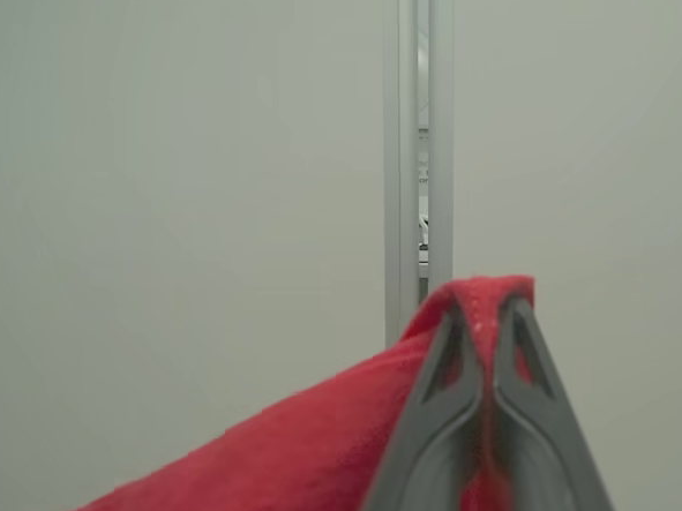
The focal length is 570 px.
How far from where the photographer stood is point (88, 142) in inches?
34.09

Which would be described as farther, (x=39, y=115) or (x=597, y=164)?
(x=39, y=115)

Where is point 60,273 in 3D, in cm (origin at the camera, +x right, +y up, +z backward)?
(-37.9, -2.6, -89.5)

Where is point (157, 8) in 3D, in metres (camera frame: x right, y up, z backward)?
(-0.230, 0.318, -0.807)

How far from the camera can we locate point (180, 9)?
79.0 centimetres

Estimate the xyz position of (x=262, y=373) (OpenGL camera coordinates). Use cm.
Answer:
(-9.4, -14.6, -74.5)

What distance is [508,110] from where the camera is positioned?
0.602 m

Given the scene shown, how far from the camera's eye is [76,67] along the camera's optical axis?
87.3 centimetres

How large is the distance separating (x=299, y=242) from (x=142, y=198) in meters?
0.238

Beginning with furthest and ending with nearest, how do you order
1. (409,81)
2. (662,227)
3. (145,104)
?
(145,104) > (409,81) > (662,227)

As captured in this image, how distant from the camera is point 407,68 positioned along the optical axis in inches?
25.64

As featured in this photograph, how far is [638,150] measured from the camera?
53.4 cm

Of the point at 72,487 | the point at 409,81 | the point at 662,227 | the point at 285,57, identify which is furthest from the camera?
the point at 72,487

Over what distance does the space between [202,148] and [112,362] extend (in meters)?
0.319

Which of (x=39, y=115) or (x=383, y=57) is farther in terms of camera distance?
(x=39, y=115)

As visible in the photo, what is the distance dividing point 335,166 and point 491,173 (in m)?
0.187

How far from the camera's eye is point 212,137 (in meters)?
0.771

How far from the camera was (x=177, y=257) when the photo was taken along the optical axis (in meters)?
0.801

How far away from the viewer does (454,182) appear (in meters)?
0.636

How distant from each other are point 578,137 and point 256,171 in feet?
1.277

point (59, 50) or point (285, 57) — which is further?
point (59, 50)

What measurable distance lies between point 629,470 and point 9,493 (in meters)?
0.886

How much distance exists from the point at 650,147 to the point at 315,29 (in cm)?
41.0
